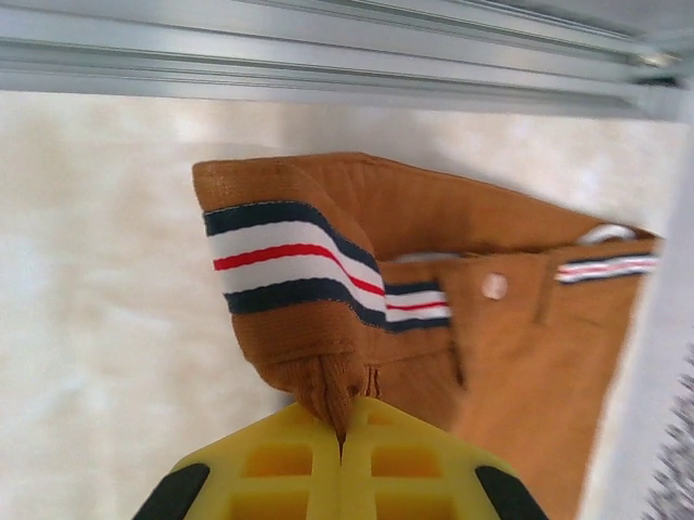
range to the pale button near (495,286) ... 0.261 meters
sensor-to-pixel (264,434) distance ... 0.074 meters
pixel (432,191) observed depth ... 0.219 meters
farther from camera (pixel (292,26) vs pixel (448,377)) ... pixel (448,377)
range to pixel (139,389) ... 0.170 meters
